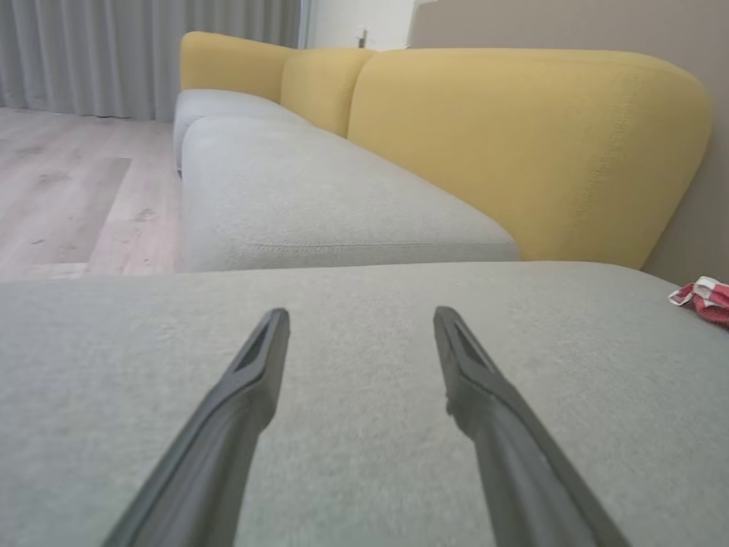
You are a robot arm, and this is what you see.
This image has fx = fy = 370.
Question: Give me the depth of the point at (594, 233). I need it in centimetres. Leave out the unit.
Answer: 68.6

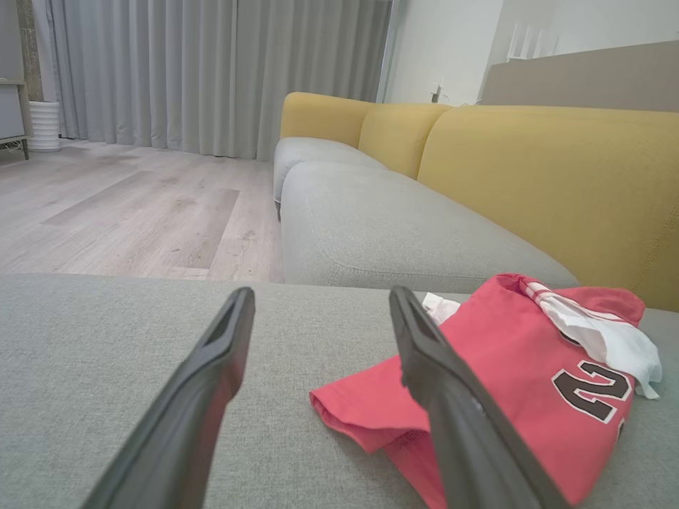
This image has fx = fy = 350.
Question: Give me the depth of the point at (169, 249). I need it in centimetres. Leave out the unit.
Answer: 126.7

